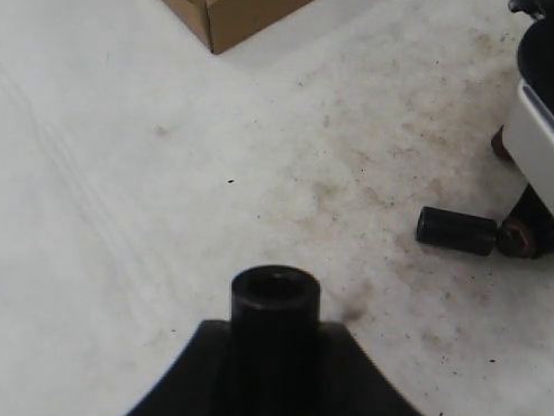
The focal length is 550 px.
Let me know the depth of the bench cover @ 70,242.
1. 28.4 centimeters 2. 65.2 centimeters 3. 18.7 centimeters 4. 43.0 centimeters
1
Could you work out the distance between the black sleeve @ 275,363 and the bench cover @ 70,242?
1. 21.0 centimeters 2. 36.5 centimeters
1
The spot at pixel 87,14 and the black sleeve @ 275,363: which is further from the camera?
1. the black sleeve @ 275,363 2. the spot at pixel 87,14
2
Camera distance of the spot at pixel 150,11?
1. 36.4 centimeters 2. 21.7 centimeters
1
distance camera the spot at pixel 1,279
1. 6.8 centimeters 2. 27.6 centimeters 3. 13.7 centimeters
2
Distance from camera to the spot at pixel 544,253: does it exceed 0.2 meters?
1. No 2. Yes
2
